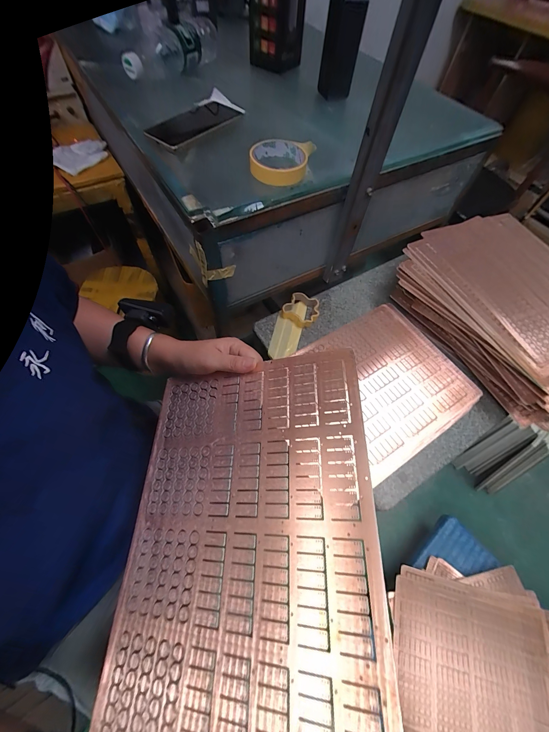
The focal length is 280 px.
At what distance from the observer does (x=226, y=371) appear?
33.2cm

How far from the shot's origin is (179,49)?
1.734ft

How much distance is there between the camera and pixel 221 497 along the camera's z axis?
10.70 inches

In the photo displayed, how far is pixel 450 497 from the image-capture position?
89.9 centimetres

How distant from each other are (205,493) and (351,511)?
0.144m

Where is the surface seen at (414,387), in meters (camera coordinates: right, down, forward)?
(0.249, 0.038, 0.492)

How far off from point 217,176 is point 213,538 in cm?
68.3

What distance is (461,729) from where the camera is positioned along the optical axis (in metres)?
0.541

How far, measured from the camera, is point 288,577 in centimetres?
22.1

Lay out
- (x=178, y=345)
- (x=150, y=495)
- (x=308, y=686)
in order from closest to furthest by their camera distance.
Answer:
(x=308, y=686) → (x=150, y=495) → (x=178, y=345)

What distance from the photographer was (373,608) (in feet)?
0.635

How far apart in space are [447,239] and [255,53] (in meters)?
0.570

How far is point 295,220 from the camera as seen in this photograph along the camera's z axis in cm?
43.5

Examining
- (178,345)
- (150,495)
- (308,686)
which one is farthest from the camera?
(178,345)

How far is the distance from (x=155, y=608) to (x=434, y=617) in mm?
699

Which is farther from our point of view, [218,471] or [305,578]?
[218,471]

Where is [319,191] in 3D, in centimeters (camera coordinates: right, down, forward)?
(6.7, -25.9, 41.2)

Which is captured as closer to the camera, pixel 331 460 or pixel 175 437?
pixel 331 460

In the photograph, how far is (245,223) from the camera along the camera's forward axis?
0.388 meters

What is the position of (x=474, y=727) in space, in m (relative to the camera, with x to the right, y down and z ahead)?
(0.393, 0.709, 0.544)

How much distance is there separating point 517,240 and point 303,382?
1.995ft

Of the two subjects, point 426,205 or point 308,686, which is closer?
point 308,686

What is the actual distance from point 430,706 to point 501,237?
3.155 feet
